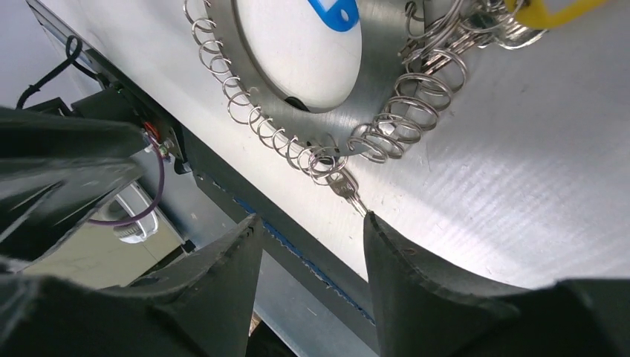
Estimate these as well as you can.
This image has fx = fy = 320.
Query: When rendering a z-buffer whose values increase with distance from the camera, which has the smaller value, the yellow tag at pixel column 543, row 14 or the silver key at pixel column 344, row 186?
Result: the yellow tag
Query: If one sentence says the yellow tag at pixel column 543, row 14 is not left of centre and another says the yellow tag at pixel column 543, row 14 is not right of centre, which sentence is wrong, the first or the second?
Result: the second
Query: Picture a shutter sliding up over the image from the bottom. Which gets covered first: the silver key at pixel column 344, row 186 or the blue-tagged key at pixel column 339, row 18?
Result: the silver key
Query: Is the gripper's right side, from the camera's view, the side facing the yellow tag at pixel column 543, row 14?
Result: yes
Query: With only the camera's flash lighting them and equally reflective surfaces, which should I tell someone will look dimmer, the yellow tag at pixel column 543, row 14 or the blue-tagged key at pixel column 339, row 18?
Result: the blue-tagged key
